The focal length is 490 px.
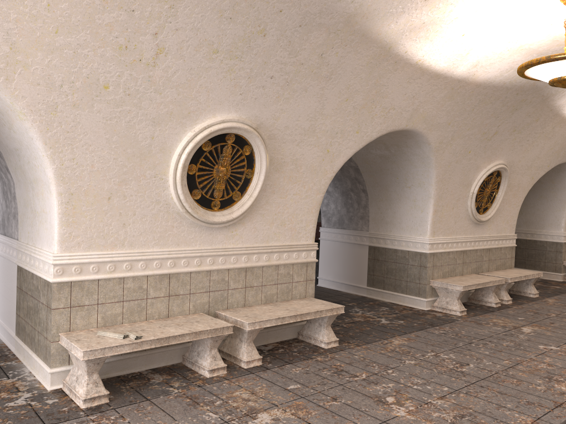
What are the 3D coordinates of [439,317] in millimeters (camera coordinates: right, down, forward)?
(2498, 1687, 7856)

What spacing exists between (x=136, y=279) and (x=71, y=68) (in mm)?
2089

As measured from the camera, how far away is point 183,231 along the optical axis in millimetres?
5248

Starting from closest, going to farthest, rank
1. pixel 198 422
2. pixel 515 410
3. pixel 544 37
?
pixel 198 422, pixel 515 410, pixel 544 37

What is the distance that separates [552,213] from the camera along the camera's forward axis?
1248 cm

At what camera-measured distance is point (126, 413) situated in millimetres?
4032

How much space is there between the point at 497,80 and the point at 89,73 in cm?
549

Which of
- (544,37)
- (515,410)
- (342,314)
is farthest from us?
(342,314)

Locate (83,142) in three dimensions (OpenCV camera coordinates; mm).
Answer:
(-1765, -610, 4346)

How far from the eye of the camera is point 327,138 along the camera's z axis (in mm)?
6134

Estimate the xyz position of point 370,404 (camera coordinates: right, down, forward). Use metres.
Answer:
(0.78, 1.72, 4.39)

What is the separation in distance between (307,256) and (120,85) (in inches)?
129

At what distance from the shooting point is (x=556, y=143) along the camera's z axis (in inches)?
388

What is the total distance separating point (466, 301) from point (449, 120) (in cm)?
371

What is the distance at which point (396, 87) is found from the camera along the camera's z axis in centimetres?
616

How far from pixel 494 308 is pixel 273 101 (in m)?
5.91

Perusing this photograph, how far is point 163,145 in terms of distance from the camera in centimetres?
483

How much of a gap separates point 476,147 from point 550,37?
243 cm

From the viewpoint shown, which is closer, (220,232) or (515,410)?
(515,410)

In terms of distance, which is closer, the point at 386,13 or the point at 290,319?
the point at 386,13

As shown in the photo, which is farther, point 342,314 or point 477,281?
point 477,281

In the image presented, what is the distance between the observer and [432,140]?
24.5ft

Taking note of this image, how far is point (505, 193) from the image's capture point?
9.83m
